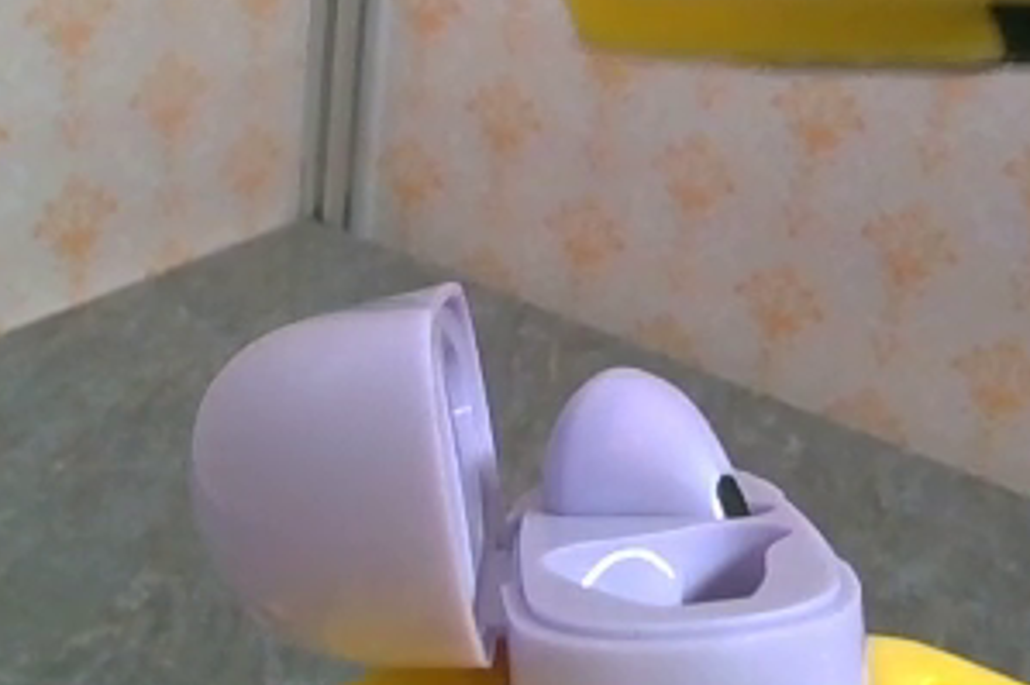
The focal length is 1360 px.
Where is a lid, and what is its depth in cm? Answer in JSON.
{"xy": [346, 504], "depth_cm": 7.0}
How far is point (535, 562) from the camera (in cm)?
7.6
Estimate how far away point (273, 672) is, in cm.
52.2
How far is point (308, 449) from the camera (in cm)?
7.1
